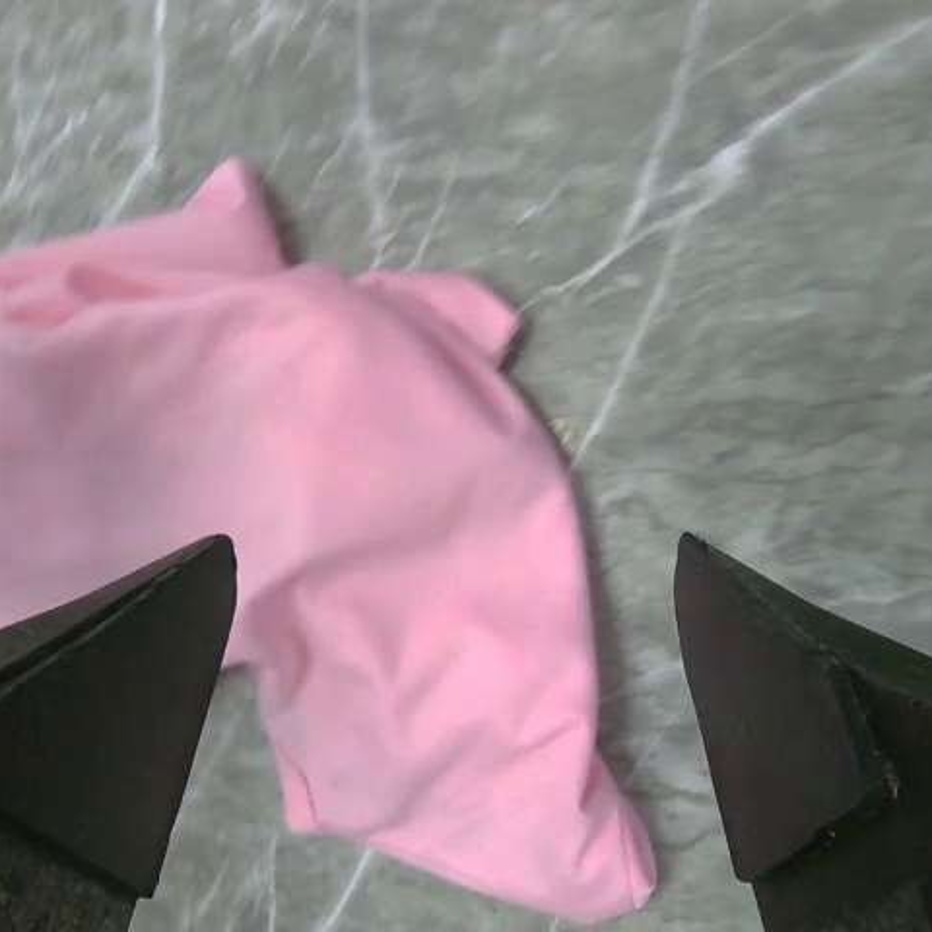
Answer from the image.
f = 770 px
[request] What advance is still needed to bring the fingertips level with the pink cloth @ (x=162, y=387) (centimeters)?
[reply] About 12.0 centimeters.
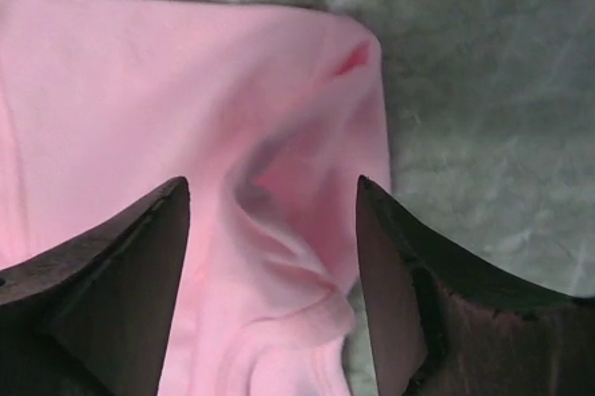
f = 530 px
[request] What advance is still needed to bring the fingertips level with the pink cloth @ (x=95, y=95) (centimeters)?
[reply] About 4.2 centimeters.
